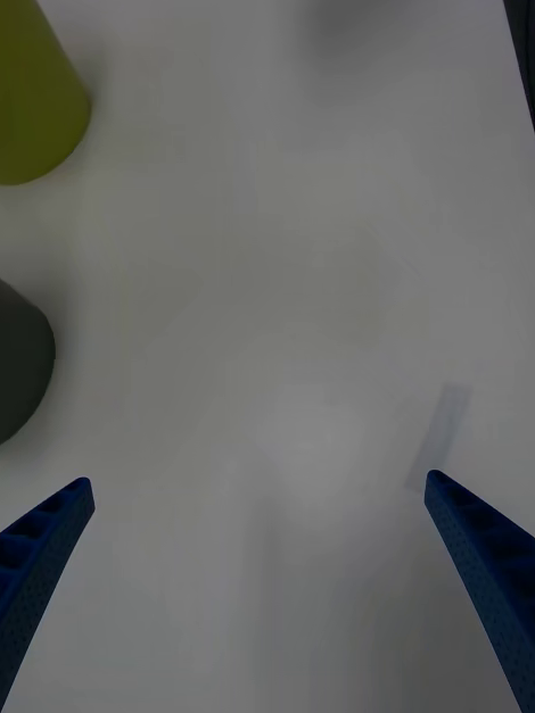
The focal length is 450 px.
(1) what depth is the spot at (261, 160) at
I need it in centimeters. Format: JSON
Solution: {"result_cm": 43}
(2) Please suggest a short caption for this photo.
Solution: Blue gripper over a pale tabletop
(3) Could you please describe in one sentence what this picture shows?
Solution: Two blue gripper fingers reach in over a mostly bare, pale surface, with a yellow-green rounded object and a dark grey rounded object partly visible at the left edge.
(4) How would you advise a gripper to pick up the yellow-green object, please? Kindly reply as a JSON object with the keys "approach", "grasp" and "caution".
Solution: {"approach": "Move left and towards the top of the view until the whole object is visible between the fingers", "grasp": "Close the fingers gently on opposite sides of its rounded body", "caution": "Avoid knocking the dark grey object nearby, and check the hidden part before gripping"}
